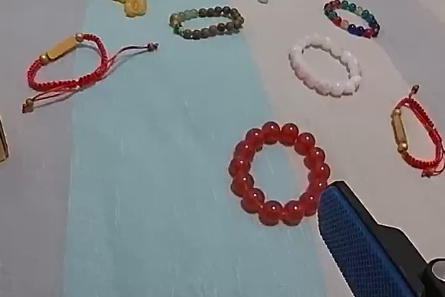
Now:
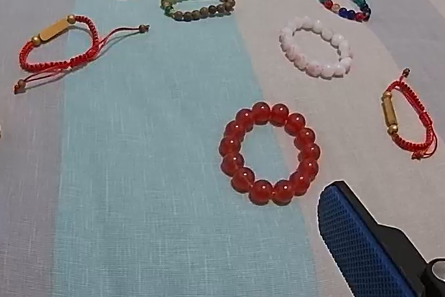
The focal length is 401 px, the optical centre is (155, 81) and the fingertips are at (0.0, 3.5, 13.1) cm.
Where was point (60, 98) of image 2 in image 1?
[68, 118]
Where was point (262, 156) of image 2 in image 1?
[272, 176]
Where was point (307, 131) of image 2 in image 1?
[317, 151]
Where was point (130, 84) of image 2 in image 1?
[139, 104]
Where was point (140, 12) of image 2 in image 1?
[149, 30]
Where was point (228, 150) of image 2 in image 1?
[238, 171]
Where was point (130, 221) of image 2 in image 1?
[140, 246]
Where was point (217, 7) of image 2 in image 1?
[226, 25]
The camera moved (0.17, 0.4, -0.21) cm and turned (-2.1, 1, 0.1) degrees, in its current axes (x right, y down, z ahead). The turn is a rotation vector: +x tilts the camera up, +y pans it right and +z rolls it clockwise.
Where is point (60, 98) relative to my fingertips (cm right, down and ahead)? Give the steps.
Match in image 1: (68, 118)
Lens distortion: small
With the camera's turn undone = (68, 118) rotated by (2.1, -1, -0.1) degrees = (61, 103)
Shift in y = 103 - 98 = 5 px, too small to triangulate
Depth ≈ 27.6 cm
Right of the camera ≈ -6.7 cm
Down from the camera ≈ 1.2 cm
From the fingertips = (right, down, depth) - fingertips = (-6.7, 1.2, 27.6) - (0.0, 3.5, 13.1) = (-6.7, -2.3, 14.5) cm
Between the fingers? no
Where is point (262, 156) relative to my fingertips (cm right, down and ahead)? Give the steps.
Match in image 1: (272, 176)
Lens distortion: small
With the camera's turn undone = (272, 176) rotated by (2.1, -1, -0.1) degrees = (264, 160)
Shift in y = 160 - 156 = 4 px, too small to triangulate
Depth ≈ 25.1 cm
Right of the camera ≈ 7.0 cm
Down from the camera ≈ 4.9 cm
From the fingertips = (right, down, depth) - fingertips = (7.0, 4.9, 25.1) - (0.0, 3.5, 13.1) = (7.0, 1.4, 12.0) cm
Between the fingers? no
